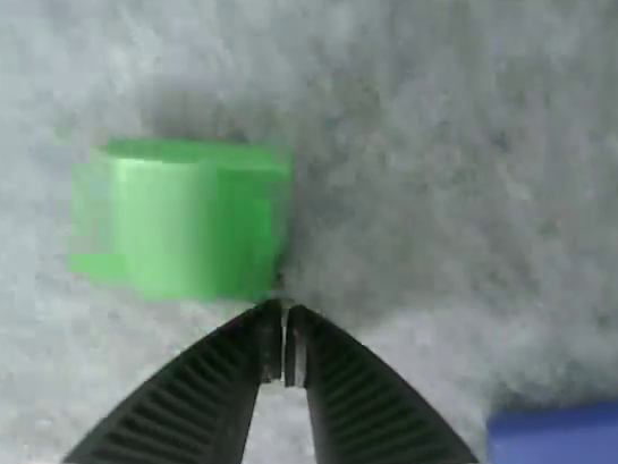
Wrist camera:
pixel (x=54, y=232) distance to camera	12.7 centimeters.
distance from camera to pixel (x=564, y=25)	10.0 centimeters.
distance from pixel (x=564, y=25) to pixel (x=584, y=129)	2.1 centimeters.
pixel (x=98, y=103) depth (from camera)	11.8 centimeters.
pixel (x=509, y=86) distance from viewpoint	10.4 centimeters.
